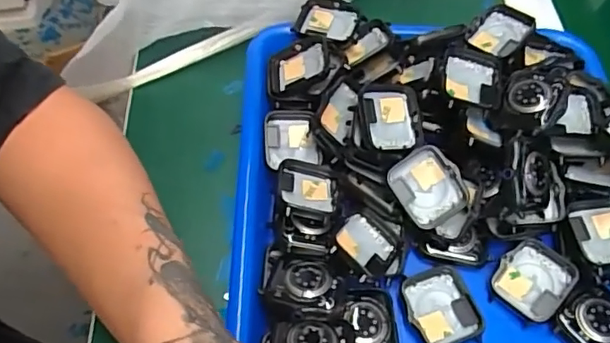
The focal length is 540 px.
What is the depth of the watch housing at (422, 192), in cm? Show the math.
Edge pixels: (408, 154), (452, 217)
Physical size ≈ 4.5 cm
Apparent size = sqrt((452 - 408)^2 + (217 - 154)^2) = 77 px
Distance = focal length * physical size / apparent size = 540 * 4.5 / 77 = 31.6 cm
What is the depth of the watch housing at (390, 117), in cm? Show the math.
Edge pixels: (389, 84), (389, 151)
Physical size ≈ 4.0 cm
Apparent size = 151 - 84 = 67 px
Distance = focal length * physical size / apparent size = 540 * 4.0 / 67 = 32.2 cm
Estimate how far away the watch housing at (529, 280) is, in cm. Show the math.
Edge pixels: (502, 256), (564, 301)
Physical size ≈ 4.4 cm
Apparent size = sqrt((564 - 502)^2 + (301 - 256)^2) = 77 px
Distance = focal length * physical size / apparent size = 540 * 4.4 / 77 = 30.9 cm
